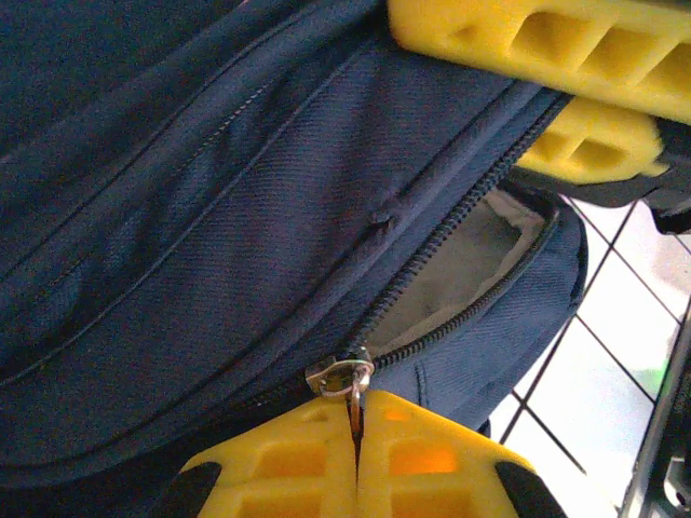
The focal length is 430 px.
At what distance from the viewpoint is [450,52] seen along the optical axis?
8.1 centimetres

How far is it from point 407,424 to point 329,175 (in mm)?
50

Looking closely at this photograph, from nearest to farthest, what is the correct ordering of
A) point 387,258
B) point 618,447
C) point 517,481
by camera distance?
1. point 517,481
2. point 387,258
3. point 618,447

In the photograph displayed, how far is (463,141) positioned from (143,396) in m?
0.09

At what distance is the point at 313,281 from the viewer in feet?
0.29

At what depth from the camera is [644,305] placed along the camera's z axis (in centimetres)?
38.4

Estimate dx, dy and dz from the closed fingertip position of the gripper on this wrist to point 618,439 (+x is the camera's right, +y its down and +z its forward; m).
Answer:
(0.202, 0.098, 0.219)

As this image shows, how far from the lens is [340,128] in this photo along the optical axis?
89 millimetres

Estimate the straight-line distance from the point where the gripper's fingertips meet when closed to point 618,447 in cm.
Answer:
31.2

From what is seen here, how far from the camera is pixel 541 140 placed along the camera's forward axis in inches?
3.93

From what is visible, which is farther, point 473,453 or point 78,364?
point 78,364

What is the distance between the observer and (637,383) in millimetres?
343

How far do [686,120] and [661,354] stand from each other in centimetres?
37.5

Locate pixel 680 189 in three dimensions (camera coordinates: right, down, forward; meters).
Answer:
(0.076, -0.016, 0.095)

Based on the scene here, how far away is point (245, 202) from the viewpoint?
89 millimetres

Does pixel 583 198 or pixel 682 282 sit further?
pixel 682 282

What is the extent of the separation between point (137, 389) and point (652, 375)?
40.8 centimetres

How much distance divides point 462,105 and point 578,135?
1.09 inches

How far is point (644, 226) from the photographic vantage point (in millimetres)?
431

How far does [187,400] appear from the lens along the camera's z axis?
0.09 metres

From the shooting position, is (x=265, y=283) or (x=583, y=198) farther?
(x=583, y=198)

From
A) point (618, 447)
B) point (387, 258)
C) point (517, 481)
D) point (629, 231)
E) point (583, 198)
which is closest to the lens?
point (517, 481)

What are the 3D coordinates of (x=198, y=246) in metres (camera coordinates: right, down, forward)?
(-0.031, -0.003, 0.090)

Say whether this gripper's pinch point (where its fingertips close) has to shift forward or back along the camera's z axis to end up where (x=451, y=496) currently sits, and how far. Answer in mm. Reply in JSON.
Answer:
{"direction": "back", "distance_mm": 36}

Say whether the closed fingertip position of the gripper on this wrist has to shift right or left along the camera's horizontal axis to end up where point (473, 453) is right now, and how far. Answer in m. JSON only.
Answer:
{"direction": "right", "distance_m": 0.019}

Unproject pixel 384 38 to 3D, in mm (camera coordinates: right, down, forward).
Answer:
(9, -47, 89)

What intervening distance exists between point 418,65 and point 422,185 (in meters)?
0.03
